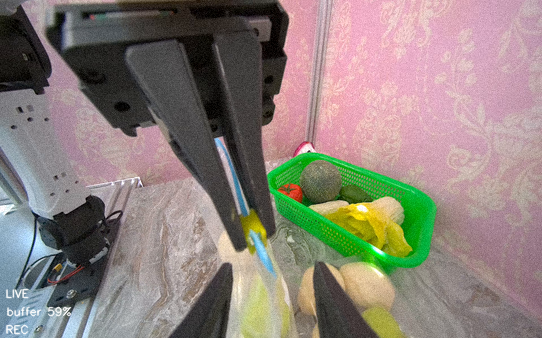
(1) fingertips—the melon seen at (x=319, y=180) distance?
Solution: About 43.6 cm.
